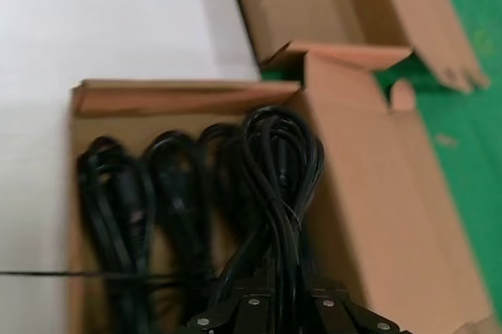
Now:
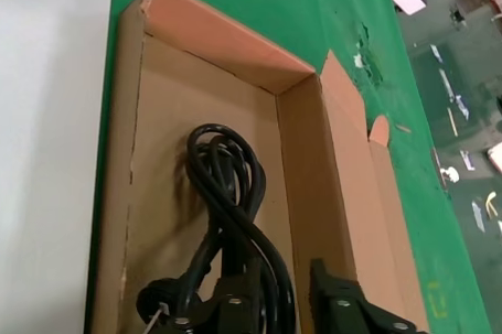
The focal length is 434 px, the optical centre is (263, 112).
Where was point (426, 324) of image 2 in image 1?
[471, 56]
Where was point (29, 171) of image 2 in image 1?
out of view
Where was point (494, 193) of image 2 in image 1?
out of view
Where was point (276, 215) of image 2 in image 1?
out of view
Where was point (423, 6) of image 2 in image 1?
out of view
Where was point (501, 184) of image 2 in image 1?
out of view
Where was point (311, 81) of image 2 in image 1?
out of view
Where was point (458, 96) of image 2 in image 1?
out of view
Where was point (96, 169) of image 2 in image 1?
out of view
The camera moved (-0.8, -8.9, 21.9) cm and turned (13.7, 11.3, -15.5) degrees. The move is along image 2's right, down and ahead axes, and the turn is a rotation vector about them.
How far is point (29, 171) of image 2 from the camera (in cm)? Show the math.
Same point in image 1: out of view, so can't triangulate
Depth by eye ≈ 22.3 cm
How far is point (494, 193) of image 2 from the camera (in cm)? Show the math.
Same point in image 1: out of view, so can't triangulate
Depth by eye ≈ 345.4 cm
